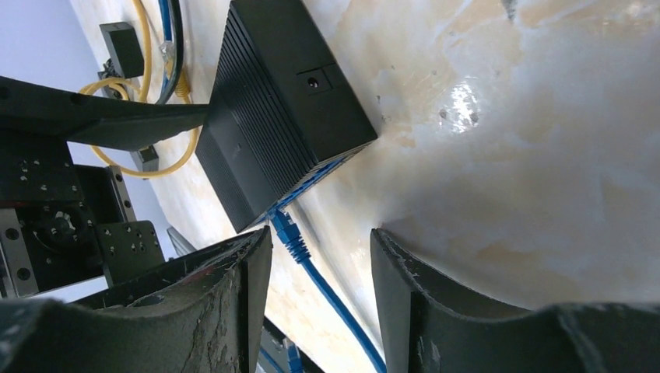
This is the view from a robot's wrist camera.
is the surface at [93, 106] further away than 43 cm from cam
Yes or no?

No

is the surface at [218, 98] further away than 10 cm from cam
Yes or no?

Yes

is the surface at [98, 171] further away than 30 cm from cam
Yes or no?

No

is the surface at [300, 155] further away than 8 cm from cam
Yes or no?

Yes

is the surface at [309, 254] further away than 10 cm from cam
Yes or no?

Yes

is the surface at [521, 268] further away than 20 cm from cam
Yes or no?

No

